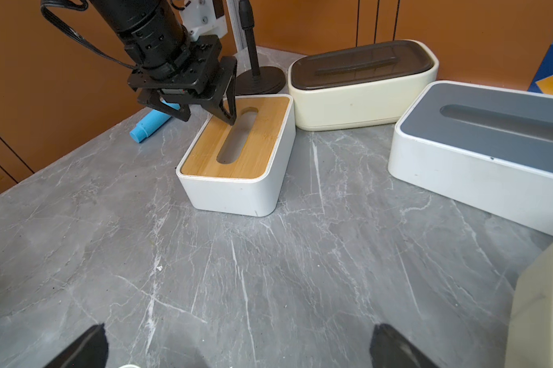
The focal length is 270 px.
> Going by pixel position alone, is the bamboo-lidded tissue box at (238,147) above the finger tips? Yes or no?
Yes.
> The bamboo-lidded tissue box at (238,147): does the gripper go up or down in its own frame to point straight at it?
down
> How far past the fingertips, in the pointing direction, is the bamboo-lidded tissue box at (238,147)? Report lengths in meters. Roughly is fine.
0.29
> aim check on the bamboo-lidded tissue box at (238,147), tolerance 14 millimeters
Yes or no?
No.
